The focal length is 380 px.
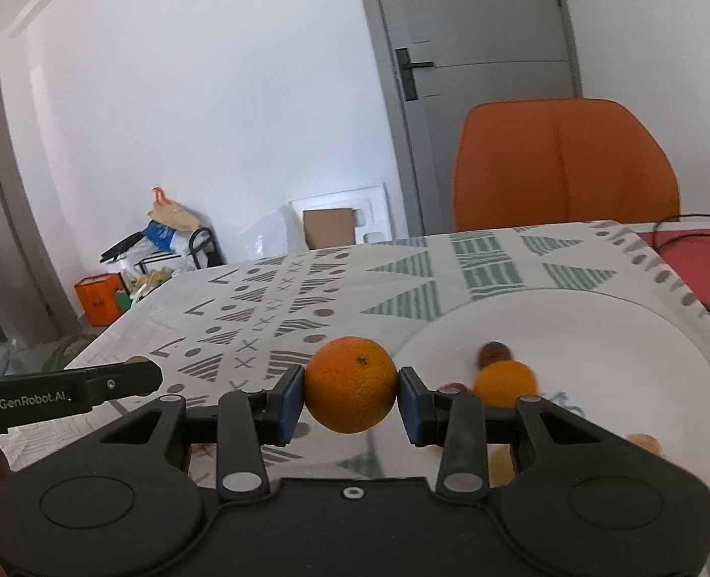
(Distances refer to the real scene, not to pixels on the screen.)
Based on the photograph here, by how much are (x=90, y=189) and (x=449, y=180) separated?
2139 millimetres

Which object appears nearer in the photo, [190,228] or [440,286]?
[440,286]

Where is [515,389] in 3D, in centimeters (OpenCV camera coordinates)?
(8.9, 5.7, 19.2)

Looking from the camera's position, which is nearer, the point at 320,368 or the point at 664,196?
the point at 320,368

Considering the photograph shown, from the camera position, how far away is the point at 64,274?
6.943 feet

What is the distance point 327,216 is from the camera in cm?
173.5

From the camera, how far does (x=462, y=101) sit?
1.422 metres

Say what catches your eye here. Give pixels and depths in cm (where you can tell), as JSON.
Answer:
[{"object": "white plate", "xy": [595, 324], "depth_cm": 22.4}, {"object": "red mat", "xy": [701, 258]}, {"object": "orange", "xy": [350, 384], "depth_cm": 12.2}, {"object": "small brown fruit", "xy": [494, 353], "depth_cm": 23.2}]

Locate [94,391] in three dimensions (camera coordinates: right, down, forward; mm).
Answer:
(-125, 50, 145)

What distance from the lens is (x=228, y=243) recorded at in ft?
6.398

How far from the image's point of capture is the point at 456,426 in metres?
0.079

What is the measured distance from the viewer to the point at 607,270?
0.321 m

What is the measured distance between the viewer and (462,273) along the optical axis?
0.377 m

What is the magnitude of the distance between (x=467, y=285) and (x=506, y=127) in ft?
1.475

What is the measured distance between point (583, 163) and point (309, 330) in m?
0.638

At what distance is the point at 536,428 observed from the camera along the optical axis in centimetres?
7.3

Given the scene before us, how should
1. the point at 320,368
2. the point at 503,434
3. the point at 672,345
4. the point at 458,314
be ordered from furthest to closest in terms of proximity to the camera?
the point at 458,314, the point at 672,345, the point at 320,368, the point at 503,434

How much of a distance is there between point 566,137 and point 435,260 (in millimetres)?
474
